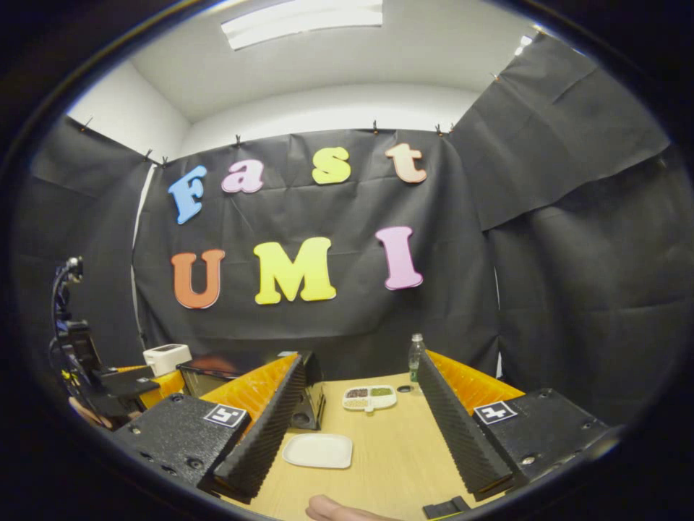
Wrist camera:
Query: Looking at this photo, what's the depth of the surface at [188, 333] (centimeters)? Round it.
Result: 85 centimeters
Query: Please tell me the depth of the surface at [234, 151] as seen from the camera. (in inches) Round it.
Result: 41 inches
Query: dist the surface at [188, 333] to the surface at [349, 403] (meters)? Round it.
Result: 0.83 meters
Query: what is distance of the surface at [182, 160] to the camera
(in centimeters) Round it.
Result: 99 centimeters
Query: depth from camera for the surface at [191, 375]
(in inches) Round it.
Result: 16 inches
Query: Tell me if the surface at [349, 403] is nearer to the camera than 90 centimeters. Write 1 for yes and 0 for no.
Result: 1
